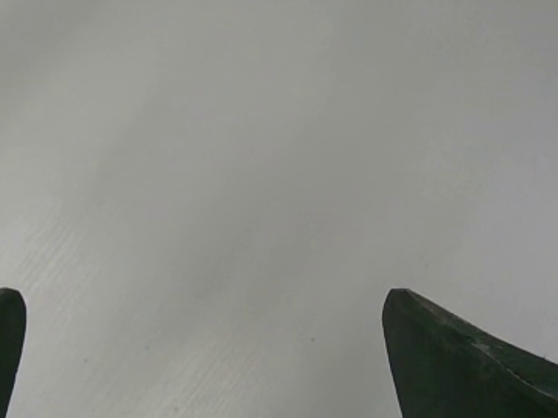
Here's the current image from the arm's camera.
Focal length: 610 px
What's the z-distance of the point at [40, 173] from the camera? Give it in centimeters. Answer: 38.3 cm
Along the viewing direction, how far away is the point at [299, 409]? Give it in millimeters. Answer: 318 mm
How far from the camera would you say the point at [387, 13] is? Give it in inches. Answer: 15.8 in
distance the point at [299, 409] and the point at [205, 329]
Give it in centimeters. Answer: 6.7 cm
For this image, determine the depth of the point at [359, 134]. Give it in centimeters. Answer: 37.2 cm
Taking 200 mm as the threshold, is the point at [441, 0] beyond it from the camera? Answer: yes
